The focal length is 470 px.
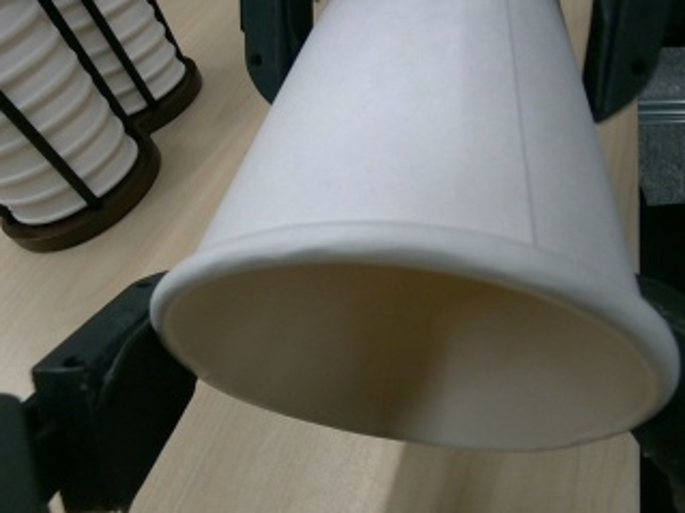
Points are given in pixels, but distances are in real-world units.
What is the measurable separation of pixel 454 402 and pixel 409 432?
0.037 ft

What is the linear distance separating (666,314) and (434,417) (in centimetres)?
4.7

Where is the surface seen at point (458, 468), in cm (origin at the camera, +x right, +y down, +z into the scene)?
(3.7, 6.8, 14.7)

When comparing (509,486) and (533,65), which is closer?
(533,65)

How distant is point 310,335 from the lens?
0.323 ft

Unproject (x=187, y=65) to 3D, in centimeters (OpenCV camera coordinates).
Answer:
(-12.1, -15.0, 36.7)

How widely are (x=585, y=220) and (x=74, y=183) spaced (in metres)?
0.274

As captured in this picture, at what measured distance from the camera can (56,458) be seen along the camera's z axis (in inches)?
2.57

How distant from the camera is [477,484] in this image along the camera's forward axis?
14.3cm

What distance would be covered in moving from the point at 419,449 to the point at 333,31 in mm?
130

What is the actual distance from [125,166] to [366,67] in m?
0.260

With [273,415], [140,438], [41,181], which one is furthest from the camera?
[41,181]

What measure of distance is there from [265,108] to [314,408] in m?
0.264

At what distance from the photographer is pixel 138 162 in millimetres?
294

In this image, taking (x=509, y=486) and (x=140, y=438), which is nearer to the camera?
(x=140, y=438)

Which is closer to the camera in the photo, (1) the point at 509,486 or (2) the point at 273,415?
(1) the point at 509,486

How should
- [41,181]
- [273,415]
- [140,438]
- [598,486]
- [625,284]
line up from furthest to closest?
[41,181]
[273,415]
[598,486]
[140,438]
[625,284]

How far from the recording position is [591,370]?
0.073 m

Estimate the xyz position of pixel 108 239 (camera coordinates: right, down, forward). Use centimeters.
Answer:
(-13.8, -1.0, 27.6)

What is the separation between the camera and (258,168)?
6.5 cm

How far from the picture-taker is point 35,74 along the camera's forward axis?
0.768 ft

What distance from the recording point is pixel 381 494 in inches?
5.86

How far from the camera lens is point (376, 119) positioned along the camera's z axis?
6.0cm
